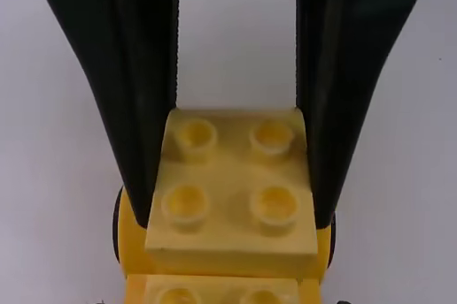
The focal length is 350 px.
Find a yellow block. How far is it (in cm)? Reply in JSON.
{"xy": [232, 210], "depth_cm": 6.8}
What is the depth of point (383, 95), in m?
0.151
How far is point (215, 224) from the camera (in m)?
0.068
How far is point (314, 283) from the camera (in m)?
0.080
